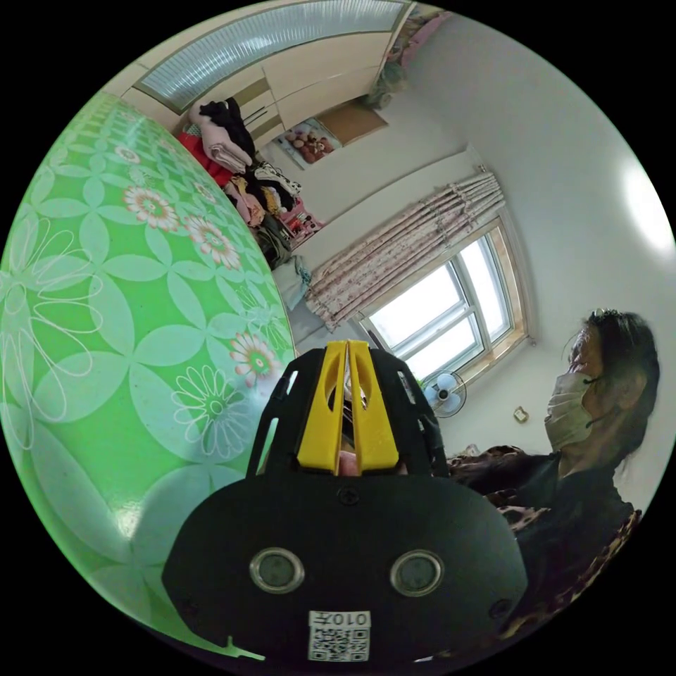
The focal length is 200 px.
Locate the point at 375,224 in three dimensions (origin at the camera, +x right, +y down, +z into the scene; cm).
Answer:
(38.6, -127.6, 187.4)

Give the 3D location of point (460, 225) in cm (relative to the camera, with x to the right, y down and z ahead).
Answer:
(138.2, -136.0, 177.6)

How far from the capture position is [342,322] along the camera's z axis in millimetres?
2181

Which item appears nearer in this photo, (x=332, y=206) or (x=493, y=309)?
(x=332, y=206)

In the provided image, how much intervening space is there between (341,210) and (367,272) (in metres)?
0.764

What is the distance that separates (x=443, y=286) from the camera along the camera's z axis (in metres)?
2.666

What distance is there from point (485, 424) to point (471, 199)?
3074mm

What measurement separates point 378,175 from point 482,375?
3489mm

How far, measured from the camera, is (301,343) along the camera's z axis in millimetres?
2337

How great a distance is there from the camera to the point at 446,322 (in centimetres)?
285.6

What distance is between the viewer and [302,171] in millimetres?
1644

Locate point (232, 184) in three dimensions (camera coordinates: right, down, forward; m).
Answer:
(-0.832, -1.249, 1.102)

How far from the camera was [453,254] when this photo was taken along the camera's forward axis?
6.775 feet

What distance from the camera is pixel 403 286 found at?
87.44 inches

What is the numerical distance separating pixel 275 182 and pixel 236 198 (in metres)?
0.356

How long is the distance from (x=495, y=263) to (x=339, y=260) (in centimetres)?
252.0

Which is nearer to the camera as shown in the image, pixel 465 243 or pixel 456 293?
pixel 465 243

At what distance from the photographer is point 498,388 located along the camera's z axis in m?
2.664

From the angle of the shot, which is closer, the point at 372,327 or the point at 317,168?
the point at 317,168

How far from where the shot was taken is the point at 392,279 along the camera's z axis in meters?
2.031

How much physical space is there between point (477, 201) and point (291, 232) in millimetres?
2227
